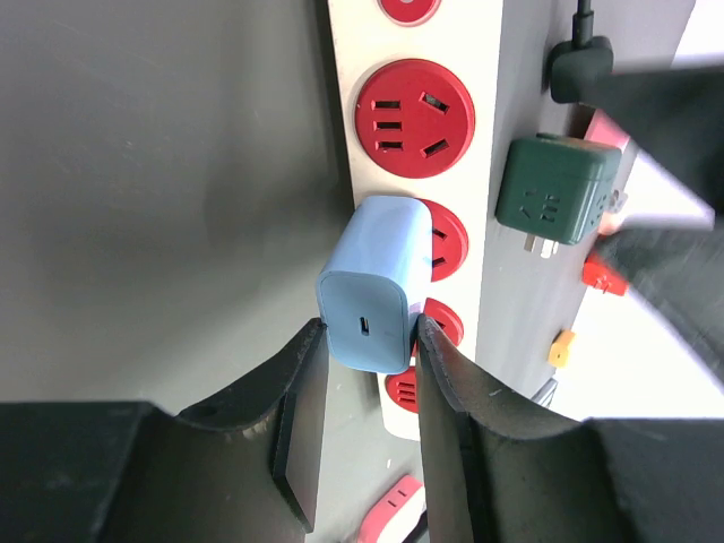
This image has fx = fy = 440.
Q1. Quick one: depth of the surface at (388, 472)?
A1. about 315mm

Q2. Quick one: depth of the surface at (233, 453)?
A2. about 53mm

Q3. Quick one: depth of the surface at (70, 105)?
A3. about 94mm

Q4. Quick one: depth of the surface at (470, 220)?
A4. about 154mm

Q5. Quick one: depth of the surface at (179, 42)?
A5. about 106mm

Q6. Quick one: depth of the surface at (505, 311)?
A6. about 401mm

